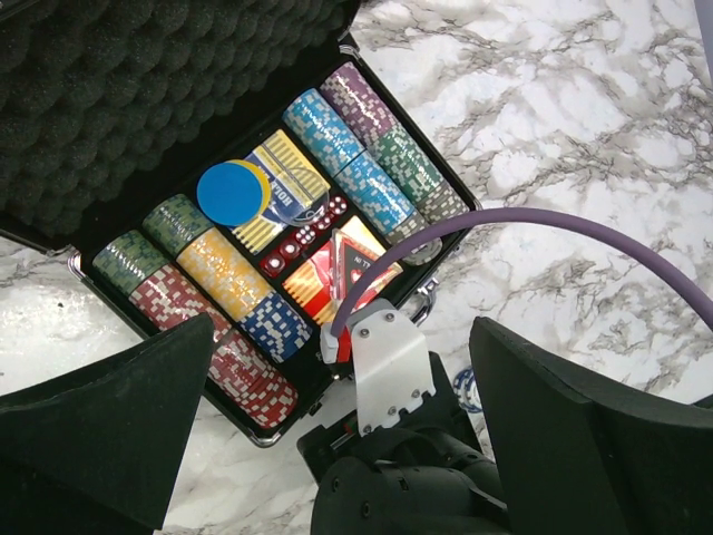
Prompt: please estimate depth for the spot at (251, 25)
[centimetres]
Response: 26.4cm

Prompt: Can you tell if the spot at (333, 297) is closer to the camera than the spot at (544, 454)?
Response: nope

Prompt: Quick check: how far is the chip rows seen at (240, 307) from the spot at (544, 454)? [centimetres]
Response: 27.5cm

Prompt: Is the chip rows seen at (240, 307) nearer to the camera than the spot at (94, 375), or the other way round?
Response: the spot at (94, 375)

Prompt: Tell me how far into the scene the spot at (285, 124) sits, measured from the camera. [centimetres]
Response: 37.6cm

